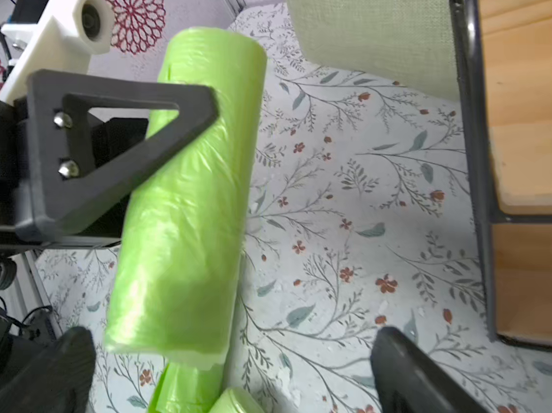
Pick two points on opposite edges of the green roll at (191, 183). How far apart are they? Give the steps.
True size: about 12.6 cm
Edges: (163, 355), (218, 29)
Size in the image = sqrt((218 - 163)^2 + (355 - 29)^2) = 331 px
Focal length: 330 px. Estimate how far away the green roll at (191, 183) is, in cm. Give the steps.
Depth = focal length * true size / size in the image = 330 * 12.6 / 331 = 12.6 cm
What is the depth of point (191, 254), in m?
0.124
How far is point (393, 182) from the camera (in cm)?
34.9
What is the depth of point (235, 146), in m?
0.139
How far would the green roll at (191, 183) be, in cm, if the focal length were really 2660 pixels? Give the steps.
Depth = focal length * true size / size in the image = 2660 * 12.6 / 331 = 101.3 cm
